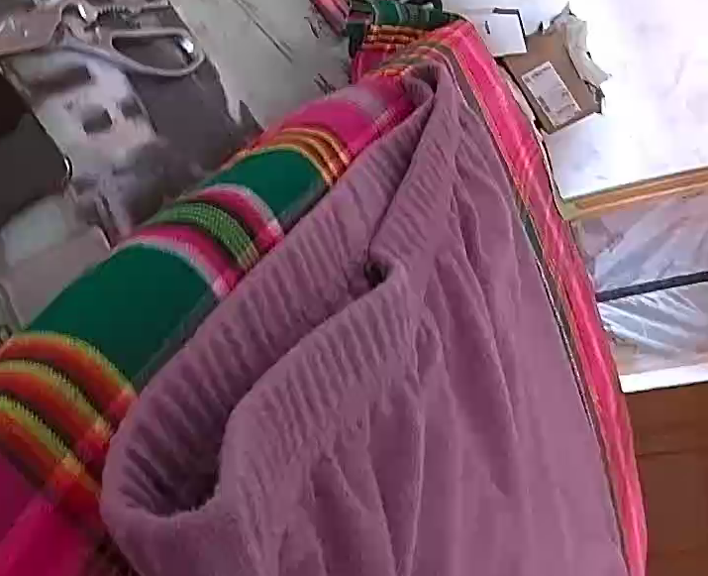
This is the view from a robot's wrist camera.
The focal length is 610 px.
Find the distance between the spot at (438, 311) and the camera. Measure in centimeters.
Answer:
22.6 centimeters
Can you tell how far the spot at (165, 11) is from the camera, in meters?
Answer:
0.371 meters
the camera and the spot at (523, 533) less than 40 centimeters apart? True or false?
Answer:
True
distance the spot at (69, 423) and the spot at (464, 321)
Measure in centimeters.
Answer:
16.2 centimeters
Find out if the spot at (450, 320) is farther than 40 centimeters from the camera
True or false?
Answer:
False
